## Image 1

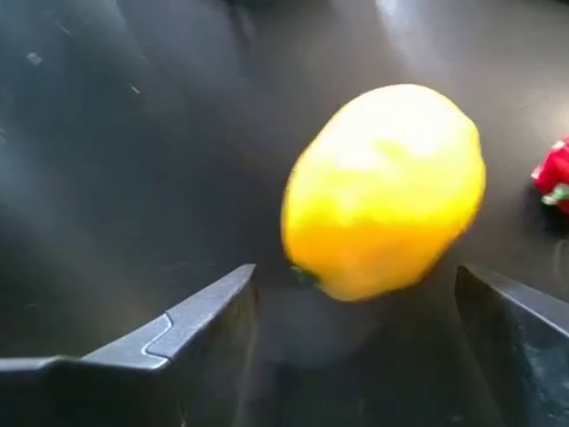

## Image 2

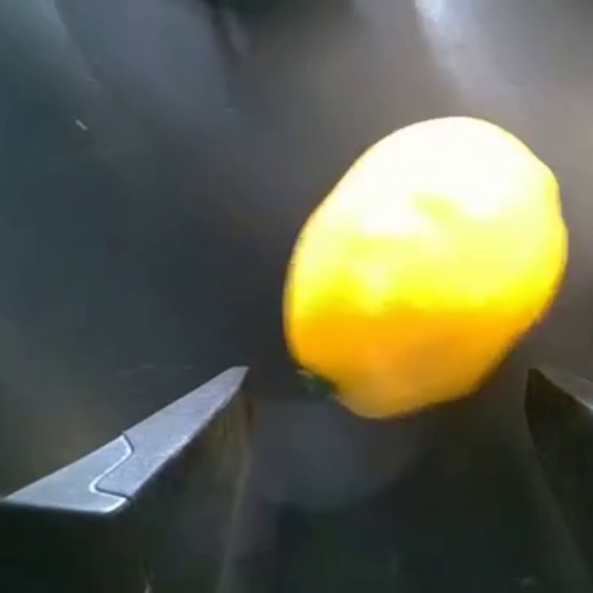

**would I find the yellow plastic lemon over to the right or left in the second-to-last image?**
right

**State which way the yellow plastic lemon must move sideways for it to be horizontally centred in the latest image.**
left

